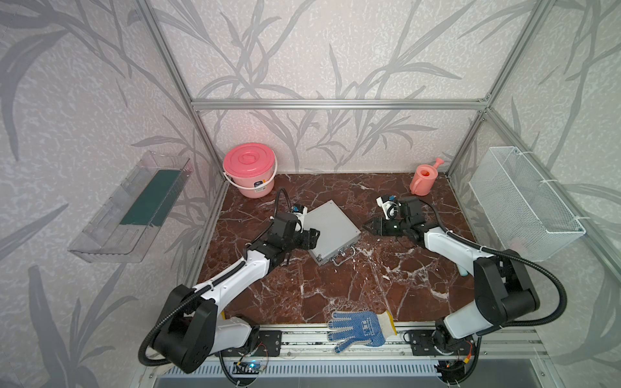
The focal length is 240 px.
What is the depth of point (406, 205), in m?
0.74
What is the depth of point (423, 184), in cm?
108.4
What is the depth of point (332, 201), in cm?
104.2
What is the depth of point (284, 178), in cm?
121.6
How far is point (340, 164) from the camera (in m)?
1.24
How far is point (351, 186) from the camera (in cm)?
118.2
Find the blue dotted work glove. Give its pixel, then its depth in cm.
(366, 328), 77.7 cm
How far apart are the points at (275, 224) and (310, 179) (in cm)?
57.6
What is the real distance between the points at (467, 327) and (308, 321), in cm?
47.0
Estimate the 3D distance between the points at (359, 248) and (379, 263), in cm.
9.6
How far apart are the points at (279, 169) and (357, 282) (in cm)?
69.7
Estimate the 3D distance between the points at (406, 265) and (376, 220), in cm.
25.9
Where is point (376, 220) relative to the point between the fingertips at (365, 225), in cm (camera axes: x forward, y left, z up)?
-8.4, -2.3, 3.0
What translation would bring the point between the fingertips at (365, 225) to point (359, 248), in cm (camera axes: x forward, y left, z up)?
7.2, 1.4, -10.2
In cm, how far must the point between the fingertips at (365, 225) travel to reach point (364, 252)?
13.0
